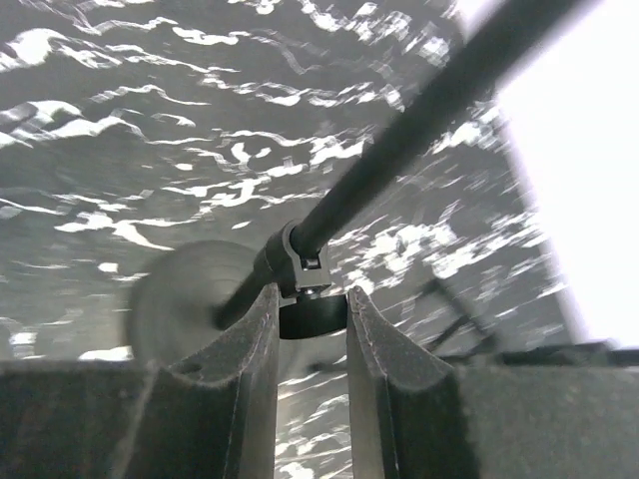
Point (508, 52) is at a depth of 3 inches.
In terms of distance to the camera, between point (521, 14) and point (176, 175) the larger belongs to point (176, 175).
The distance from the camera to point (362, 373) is 3 inches.
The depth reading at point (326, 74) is 16 inches.
